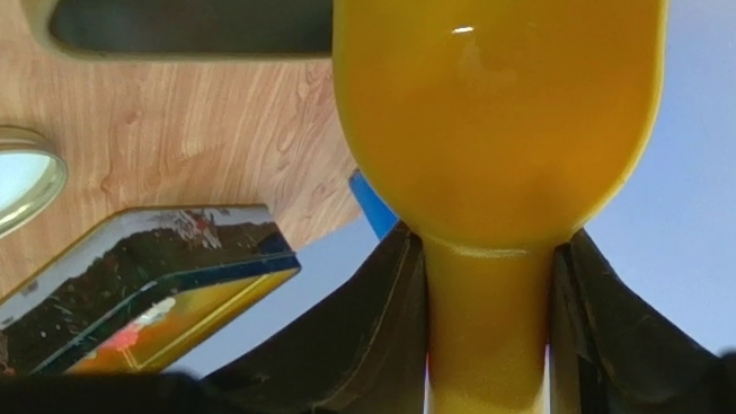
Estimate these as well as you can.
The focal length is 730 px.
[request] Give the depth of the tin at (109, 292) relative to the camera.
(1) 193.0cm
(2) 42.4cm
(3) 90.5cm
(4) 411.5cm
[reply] 2
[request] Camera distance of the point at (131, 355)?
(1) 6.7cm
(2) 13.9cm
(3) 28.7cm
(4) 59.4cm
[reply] 4
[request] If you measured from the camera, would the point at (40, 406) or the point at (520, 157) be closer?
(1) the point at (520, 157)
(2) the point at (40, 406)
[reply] 2
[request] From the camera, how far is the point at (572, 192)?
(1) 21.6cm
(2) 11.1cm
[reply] 2
